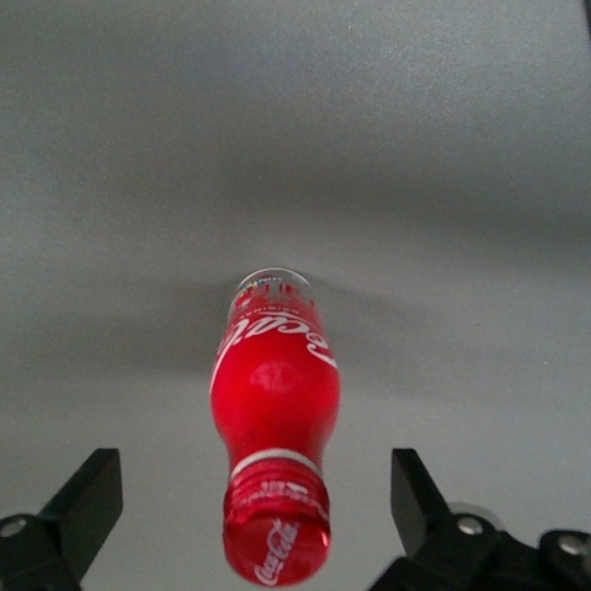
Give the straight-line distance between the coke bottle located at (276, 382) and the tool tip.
About 3cm.

